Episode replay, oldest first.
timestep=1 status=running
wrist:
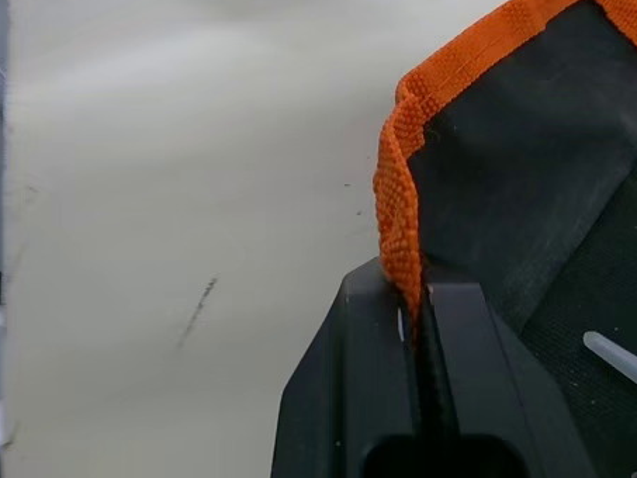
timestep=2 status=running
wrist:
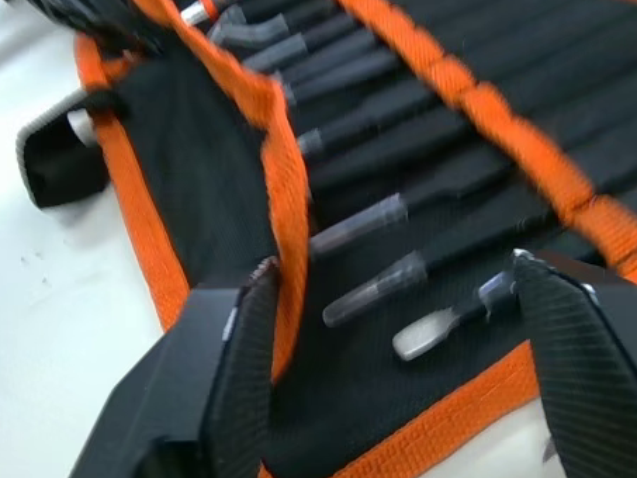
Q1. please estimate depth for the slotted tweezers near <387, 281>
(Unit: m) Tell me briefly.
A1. Around 0.126 meters.

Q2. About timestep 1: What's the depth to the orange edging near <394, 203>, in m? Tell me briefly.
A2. It's roughly 0.091 meters from the lens.

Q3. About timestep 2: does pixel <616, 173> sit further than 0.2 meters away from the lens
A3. no

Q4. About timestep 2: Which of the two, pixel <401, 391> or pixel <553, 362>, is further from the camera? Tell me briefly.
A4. Pixel <401, 391>, I'd say.

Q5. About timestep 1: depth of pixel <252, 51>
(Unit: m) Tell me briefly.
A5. Close to 0.190 meters.

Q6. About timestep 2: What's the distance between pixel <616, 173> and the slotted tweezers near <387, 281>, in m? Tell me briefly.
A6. ~0.059 meters

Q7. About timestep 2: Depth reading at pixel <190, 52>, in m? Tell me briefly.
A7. Depth: 0.184 meters.

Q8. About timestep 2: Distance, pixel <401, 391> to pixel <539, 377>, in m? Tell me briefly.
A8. 0.032 meters or so.

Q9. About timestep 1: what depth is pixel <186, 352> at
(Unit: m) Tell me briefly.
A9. About 0.119 meters.

